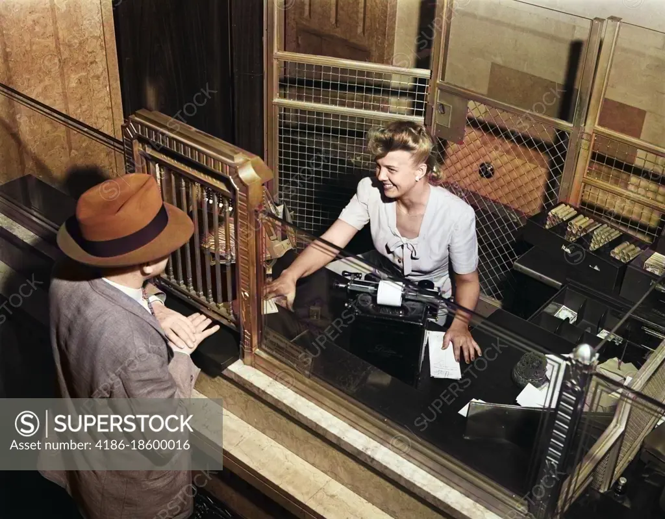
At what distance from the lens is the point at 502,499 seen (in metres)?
2.44

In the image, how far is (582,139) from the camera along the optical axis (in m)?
4.28

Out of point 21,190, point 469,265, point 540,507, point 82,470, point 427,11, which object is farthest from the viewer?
point 427,11

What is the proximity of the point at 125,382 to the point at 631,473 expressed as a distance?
64.9 inches

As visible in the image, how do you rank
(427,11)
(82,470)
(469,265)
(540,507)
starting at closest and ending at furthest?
(540,507), (82,470), (469,265), (427,11)

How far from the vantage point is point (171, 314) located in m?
2.87

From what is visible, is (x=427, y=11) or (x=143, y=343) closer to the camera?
(x=143, y=343)

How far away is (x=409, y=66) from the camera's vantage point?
571 centimetres

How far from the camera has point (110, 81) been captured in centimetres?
479

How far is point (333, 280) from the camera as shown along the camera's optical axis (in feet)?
8.95

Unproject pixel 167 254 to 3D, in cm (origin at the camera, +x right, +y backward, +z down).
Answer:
(-49, -239, -1)

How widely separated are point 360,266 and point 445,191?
101cm

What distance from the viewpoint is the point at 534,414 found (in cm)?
245

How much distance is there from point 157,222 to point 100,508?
113cm

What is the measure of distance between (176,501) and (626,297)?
2.46 m

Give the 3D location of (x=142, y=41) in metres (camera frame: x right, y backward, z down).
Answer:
(-1.10, -4.62, -1.26)

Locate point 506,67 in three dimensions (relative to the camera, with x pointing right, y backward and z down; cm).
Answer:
(112, -518, -124)

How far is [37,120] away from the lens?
143 inches

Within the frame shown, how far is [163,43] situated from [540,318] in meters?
2.66

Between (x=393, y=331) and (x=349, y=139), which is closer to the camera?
(x=393, y=331)

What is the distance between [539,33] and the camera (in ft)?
16.2

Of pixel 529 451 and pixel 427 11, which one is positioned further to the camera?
pixel 427 11

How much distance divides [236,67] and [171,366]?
7.66 feet
